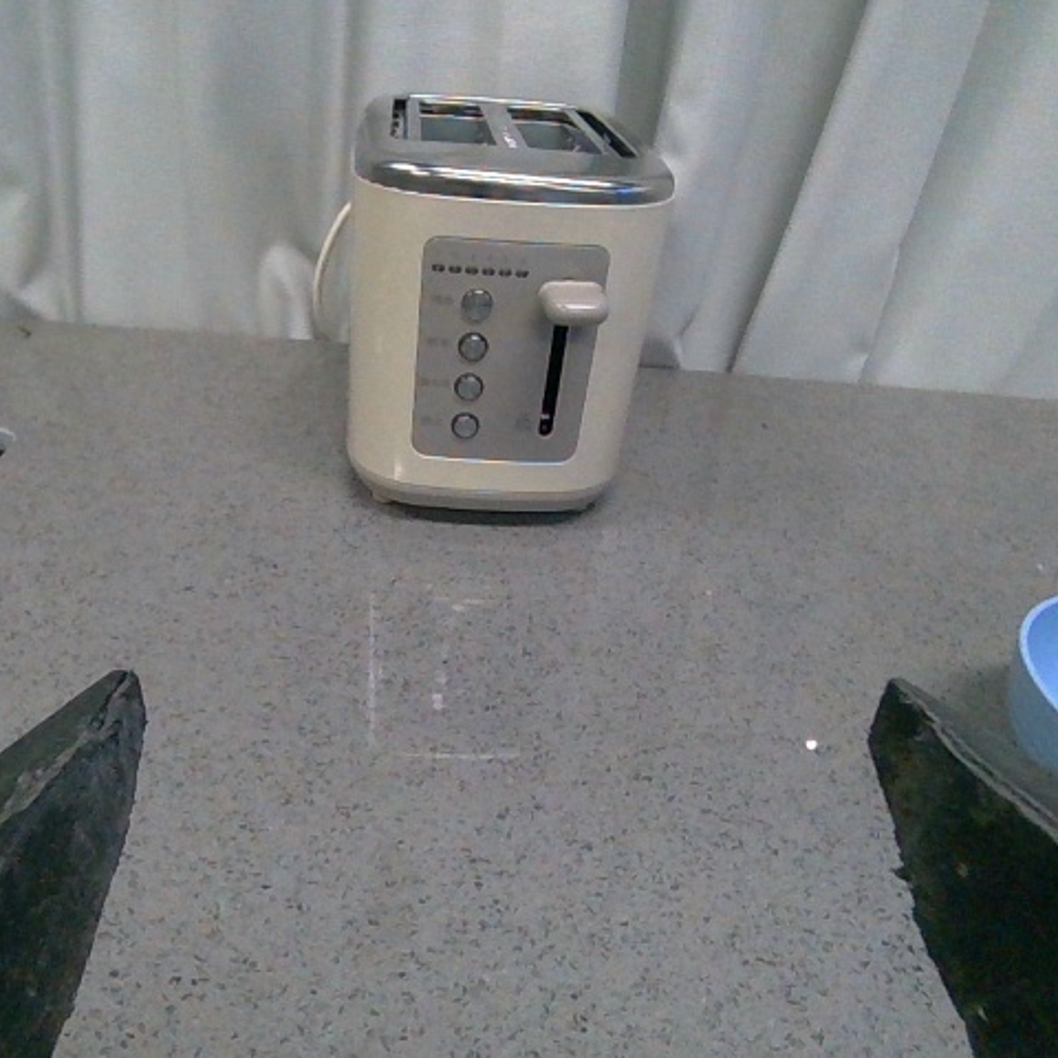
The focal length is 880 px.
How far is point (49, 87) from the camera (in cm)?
61.5
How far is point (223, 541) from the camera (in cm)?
46.0
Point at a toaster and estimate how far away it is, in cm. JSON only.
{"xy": [510, 219], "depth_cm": 39.1}
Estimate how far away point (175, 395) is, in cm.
60.8
